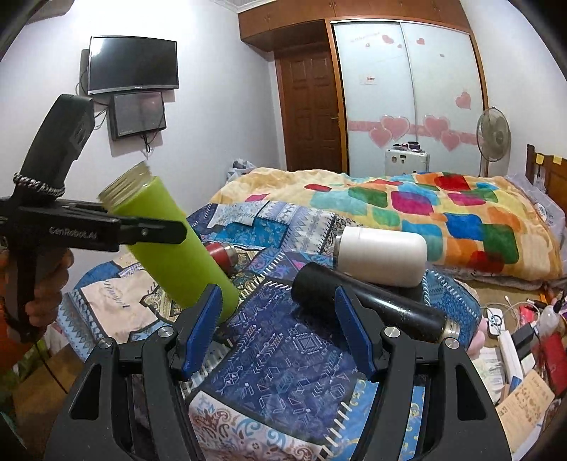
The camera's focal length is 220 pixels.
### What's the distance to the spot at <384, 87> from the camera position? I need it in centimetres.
151.1 centimetres

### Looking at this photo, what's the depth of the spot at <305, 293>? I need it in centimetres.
25.6 centimetres

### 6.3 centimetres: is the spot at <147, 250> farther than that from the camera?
yes

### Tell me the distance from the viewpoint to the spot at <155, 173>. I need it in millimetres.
1298 millimetres

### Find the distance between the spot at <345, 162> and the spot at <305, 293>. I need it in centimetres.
203.7 centimetres

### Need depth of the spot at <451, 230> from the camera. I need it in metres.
0.521 metres

